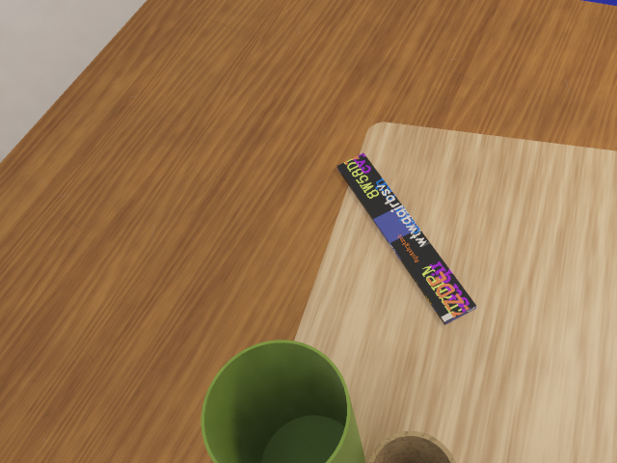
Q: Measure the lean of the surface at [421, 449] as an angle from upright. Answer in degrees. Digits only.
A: 7
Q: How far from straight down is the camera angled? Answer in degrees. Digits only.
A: 35
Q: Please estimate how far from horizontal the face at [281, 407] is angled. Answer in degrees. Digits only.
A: 89
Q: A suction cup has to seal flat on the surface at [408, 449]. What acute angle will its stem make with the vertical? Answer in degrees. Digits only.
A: 83
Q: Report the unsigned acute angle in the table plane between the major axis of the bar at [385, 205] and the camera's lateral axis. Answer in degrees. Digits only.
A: 64
